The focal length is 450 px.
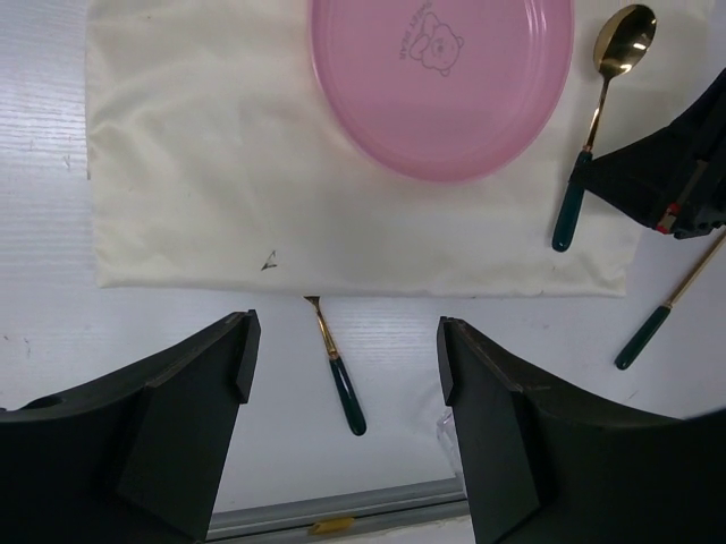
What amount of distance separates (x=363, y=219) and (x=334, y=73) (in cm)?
10.4

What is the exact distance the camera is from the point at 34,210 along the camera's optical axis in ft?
0.92

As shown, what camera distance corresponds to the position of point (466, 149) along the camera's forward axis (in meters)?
0.35

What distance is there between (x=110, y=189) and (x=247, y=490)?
0.27 m

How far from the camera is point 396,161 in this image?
0.33m

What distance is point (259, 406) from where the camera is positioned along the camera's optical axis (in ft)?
1.20

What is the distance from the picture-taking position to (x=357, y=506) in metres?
0.43

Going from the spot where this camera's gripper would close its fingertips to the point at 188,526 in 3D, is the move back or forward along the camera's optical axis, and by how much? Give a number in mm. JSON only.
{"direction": "back", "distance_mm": 48}

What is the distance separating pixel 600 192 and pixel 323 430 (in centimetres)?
29.9

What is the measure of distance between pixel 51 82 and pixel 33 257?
4.36 inches

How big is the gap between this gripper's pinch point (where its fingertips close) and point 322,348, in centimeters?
22.5

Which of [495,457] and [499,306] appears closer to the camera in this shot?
[495,457]

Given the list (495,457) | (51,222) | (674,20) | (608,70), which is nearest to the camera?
(495,457)

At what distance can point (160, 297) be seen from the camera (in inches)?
12.54

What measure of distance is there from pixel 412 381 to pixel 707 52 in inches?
15.54

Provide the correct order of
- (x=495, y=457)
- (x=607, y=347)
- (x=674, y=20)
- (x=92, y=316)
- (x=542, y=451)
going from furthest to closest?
(x=607, y=347)
(x=674, y=20)
(x=92, y=316)
(x=495, y=457)
(x=542, y=451)

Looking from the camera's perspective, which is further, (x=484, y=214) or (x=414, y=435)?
(x=414, y=435)

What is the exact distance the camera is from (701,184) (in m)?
0.27

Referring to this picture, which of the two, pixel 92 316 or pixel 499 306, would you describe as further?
pixel 499 306

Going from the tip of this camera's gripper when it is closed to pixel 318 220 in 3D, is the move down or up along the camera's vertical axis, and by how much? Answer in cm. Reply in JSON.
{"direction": "up", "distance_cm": 5.8}

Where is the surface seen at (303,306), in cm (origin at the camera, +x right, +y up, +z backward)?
(-4.7, -2.4, -35.3)

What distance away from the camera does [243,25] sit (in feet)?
0.93

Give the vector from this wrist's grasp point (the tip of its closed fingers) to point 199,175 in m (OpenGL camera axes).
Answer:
(-0.104, 0.084, -0.148)

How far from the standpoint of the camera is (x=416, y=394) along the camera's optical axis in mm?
411

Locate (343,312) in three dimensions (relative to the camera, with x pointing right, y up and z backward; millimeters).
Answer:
(-16, -29, -364)

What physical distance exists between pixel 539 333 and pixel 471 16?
285mm

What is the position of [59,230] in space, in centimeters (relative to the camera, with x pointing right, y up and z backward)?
(-19.8, 3.0, -28.7)
